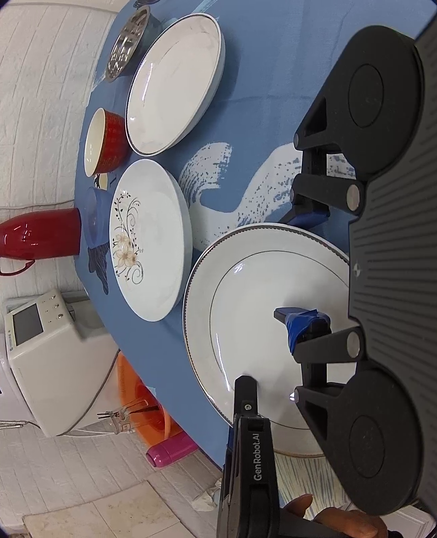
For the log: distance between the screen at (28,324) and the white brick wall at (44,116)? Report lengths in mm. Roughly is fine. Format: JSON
{"answer_mm": 600}

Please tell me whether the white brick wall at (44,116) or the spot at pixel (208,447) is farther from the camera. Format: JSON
{"answer": "white brick wall at (44,116)"}

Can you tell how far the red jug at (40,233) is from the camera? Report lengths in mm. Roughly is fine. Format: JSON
{"answer_mm": 540}

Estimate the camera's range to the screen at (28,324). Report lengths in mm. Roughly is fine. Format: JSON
{"answer_mm": 554}

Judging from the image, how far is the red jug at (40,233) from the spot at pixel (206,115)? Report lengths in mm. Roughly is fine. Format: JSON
{"answer_mm": 570}

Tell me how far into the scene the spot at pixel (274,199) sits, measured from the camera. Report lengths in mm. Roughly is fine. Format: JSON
{"answer_mm": 175}

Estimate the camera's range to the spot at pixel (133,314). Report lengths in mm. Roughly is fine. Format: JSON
{"answer_mm": 383}

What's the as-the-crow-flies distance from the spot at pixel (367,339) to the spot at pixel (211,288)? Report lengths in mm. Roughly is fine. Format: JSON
{"answer_mm": 138}

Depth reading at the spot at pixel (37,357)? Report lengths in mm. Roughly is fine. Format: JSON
{"answer_mm": 509}

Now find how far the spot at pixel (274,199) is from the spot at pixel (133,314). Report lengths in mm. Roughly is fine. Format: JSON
{"answer_mm": 301}

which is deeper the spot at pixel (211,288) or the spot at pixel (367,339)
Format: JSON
{"answer": "spot at pixel (211,288)"}

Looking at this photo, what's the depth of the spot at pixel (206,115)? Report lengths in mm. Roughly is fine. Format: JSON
{"answer_mm": 210}

